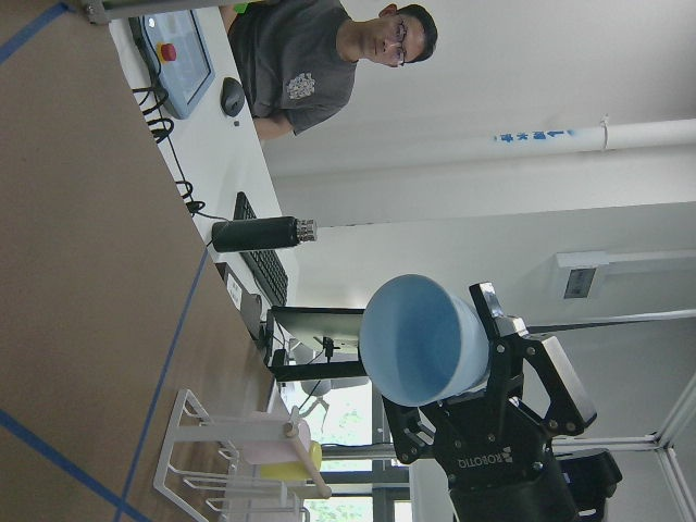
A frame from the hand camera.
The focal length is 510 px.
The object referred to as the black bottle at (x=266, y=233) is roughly 0.229 m long.
